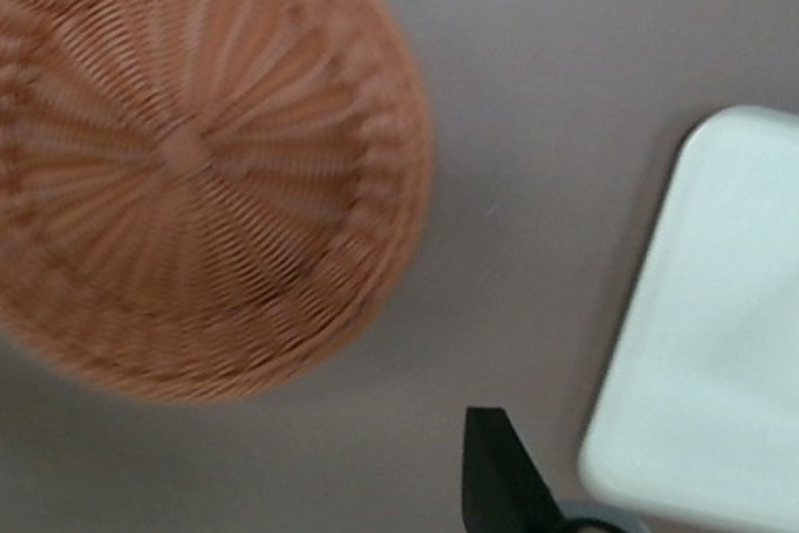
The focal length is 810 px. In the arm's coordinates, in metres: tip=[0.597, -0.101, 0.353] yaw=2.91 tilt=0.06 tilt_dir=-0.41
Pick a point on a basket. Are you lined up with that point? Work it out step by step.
Basket: at (176, 122)
Spot straight below the gripper: (302, 158)
Error right in the picture: about -0.077 m
Error up in the picture: about 0.022 m
Picture right, in the arm's axes = (cos(yaw), sin(yaw)) = (cos(2.91), sin(2.91)) = (-0.973, 0.230)
Picture up, in the arm's axes = (-sin(yaw), cos(yaw)) = (-0.230, -0.973)
Move = error right * picture right + error up * picture up = -0.077 * (-0.973, 0.230) + 0.022 * (-0.230, -0.973) = (0.070, -0.039) m
Goal = tip + move = (0.597, -0.101) + (0.070, -0.039) = (0.667, -0.140) m
Length of the move = sqrt(0.070^2 + (-0.039)^2) = 0.080 m
Lined up (within 0.02 m)? 0.080 >= 0.02, so no
